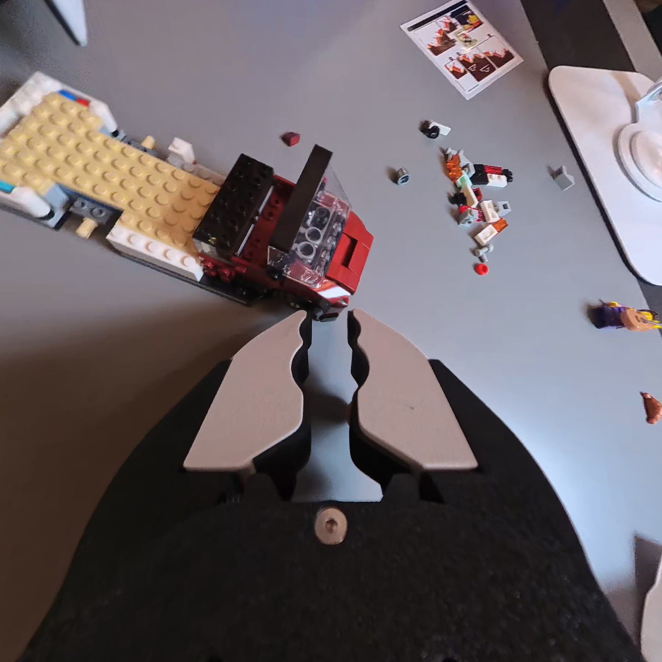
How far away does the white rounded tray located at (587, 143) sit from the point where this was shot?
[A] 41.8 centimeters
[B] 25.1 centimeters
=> B
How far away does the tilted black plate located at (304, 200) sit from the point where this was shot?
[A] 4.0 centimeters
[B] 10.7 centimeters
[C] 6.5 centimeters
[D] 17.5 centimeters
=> B
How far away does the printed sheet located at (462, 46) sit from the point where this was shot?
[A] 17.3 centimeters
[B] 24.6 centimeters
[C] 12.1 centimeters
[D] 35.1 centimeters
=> B
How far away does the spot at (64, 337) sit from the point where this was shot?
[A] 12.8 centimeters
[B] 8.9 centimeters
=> A
